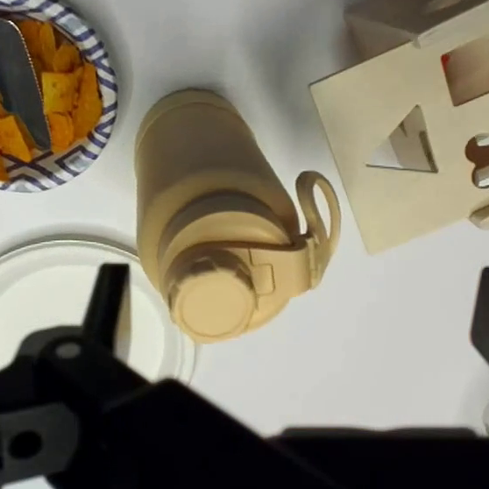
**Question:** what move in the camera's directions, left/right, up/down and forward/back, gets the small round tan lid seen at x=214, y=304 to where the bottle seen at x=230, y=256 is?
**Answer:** Right 8 mm / up 22 mm / forward 6 mm.

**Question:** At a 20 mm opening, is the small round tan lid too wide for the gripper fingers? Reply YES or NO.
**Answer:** YES.

